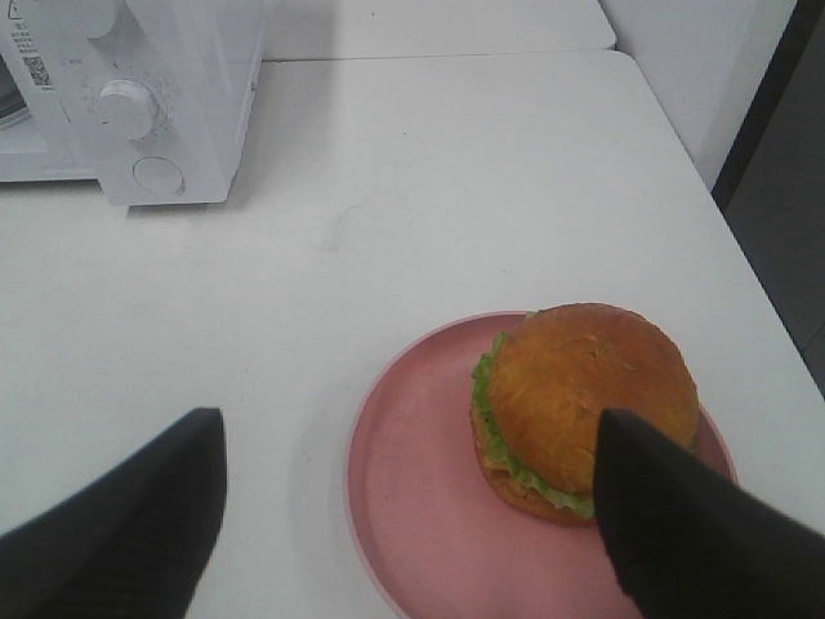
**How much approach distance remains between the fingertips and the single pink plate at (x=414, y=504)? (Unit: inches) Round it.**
7 in

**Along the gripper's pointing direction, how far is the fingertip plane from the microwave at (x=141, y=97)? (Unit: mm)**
351 mm

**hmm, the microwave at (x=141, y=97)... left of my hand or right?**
Left

